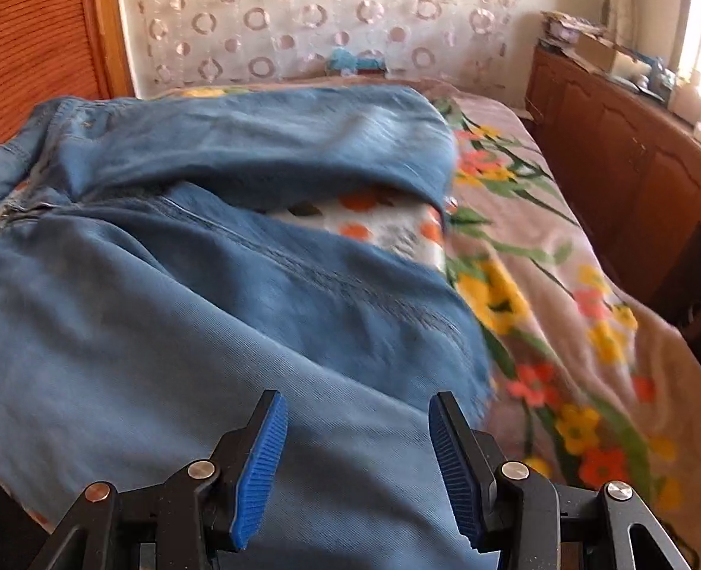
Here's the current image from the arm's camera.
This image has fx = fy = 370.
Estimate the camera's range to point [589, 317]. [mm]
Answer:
Roughly 436mm from the viewpoint.
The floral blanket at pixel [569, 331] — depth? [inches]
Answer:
Its depth is about 16.8in.
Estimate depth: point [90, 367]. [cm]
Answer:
13.8cm from the camera.
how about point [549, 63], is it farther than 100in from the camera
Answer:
No.
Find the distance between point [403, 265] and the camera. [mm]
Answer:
Roughly 191mm from the viewpoint.
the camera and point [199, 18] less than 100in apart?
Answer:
Yes.
